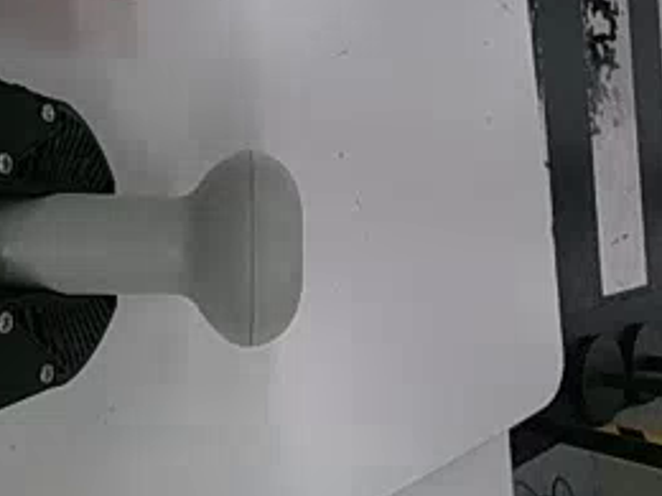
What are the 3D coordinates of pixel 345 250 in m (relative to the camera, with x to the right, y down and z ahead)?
(0.007, 0.001, 0.324)

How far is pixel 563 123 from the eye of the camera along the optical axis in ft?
6.642

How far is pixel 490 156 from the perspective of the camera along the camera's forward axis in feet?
1.377

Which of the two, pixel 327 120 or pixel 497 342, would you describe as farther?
pixel 497 342

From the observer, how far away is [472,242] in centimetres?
40.3

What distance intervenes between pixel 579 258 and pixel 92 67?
2.093 metres

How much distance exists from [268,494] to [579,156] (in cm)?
208.6

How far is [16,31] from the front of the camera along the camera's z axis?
0.212m

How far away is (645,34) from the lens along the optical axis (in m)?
2.517

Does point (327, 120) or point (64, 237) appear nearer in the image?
point (64, 237)

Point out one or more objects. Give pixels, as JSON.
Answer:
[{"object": "scanner", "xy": [250, 248]}]

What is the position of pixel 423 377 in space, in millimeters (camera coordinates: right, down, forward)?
(59, 84, 366)

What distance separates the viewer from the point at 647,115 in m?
2.504

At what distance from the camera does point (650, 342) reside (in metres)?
2.403

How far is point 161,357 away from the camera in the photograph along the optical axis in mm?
249

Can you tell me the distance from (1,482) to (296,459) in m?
0.145

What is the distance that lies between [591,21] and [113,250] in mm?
2443

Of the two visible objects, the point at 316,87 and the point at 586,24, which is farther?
the point at 586,24
